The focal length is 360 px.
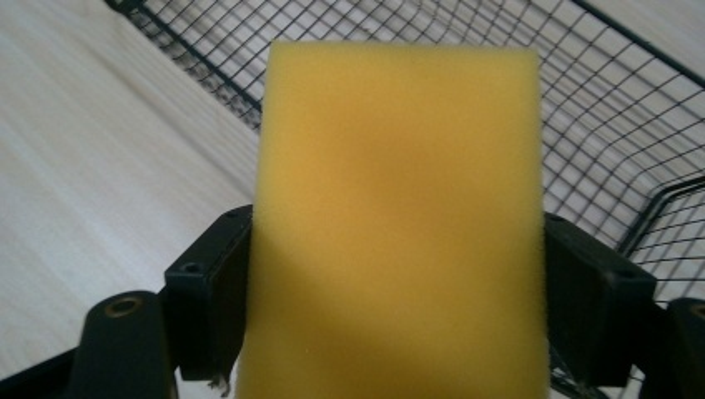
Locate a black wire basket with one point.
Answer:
[632,92]

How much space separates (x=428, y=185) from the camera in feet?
0.25

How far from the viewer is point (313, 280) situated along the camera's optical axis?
0.07 metres

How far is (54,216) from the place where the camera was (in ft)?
0.74

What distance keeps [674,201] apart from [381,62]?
25.0 cm

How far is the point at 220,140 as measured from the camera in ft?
0.78

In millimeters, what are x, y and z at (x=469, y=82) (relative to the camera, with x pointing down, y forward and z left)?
(-25, 77, -25)

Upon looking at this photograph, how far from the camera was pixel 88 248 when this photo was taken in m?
0.22

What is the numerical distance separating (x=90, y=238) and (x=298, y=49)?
21.7 cm

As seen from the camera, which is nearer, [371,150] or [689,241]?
[371,150]

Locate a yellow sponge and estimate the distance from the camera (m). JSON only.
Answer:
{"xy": [399, 218], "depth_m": 0.075}

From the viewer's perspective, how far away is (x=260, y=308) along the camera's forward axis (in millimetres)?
73

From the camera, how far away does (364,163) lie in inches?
2.98

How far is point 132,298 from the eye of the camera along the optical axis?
62 millimetres

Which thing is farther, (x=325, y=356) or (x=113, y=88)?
(x=113, y=88)

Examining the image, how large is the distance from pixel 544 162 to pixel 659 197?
0.240ft

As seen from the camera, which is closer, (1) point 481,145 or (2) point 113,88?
(1) point 481,145

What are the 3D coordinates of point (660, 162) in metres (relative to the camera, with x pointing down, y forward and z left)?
(-0.024, 0.235, -0.202)

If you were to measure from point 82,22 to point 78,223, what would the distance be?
0.488 ft
